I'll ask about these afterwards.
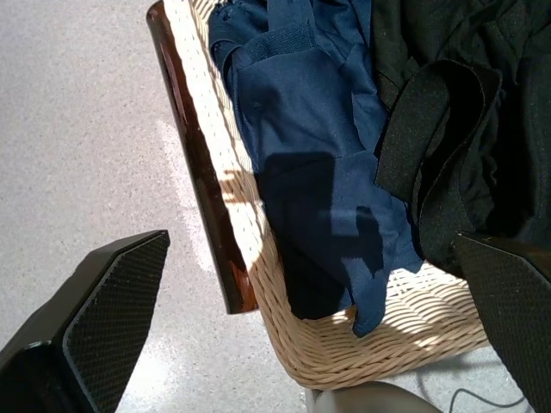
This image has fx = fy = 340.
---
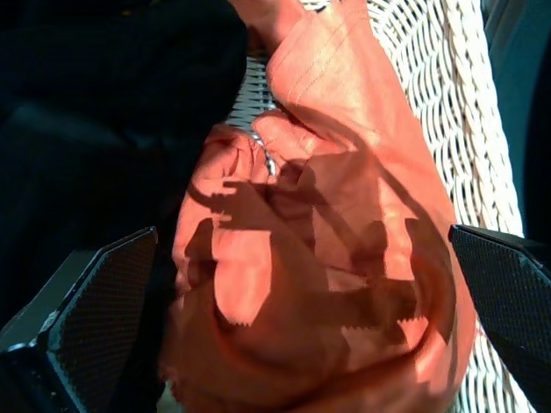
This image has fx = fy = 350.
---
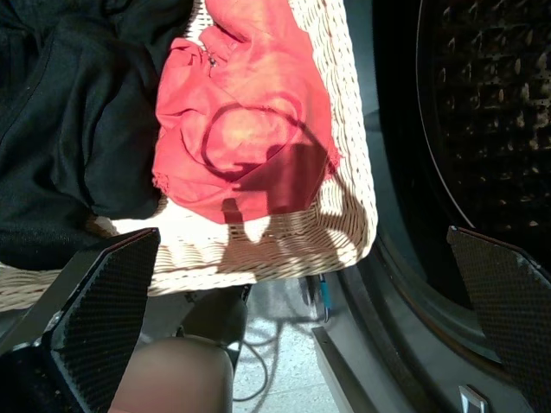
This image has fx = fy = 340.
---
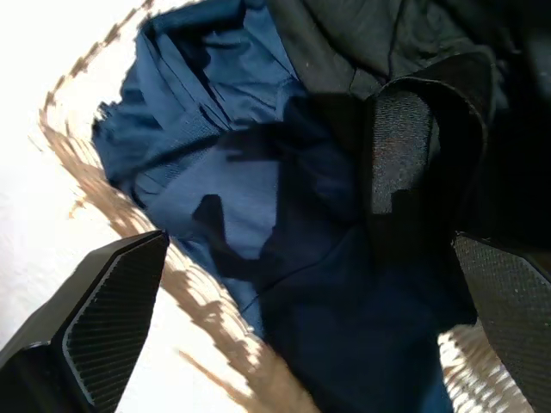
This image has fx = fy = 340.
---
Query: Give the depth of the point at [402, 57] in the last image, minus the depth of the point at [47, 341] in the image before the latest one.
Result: 5.9 inches.
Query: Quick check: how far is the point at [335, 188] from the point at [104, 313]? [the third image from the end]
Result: 4.5 inches.
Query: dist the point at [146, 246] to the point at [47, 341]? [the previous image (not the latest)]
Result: 1.6 inches.
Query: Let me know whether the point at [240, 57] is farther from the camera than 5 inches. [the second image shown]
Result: Yes.
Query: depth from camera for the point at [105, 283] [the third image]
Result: 3.0 inches.
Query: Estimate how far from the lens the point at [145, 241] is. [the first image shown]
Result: 3.9 inches.
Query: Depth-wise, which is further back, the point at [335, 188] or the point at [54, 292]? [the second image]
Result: The point at [335, 188].
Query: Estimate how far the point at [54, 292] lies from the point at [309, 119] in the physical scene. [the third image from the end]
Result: 5.3 inches.
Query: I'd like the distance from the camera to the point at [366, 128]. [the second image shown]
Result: 6.4 inches.
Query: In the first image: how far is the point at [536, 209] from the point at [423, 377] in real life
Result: 17.5 inches.
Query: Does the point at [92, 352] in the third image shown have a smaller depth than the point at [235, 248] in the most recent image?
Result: Yes.
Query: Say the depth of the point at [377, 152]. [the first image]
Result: 10.4 inches.
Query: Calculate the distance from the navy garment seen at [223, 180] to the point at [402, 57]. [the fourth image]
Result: 5.3 inches.
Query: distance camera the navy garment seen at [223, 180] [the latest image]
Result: 7.9 inches.
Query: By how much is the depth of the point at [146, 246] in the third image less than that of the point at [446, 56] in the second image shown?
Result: 2.7 inches.
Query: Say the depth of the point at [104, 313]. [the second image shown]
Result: 3.0 inches.
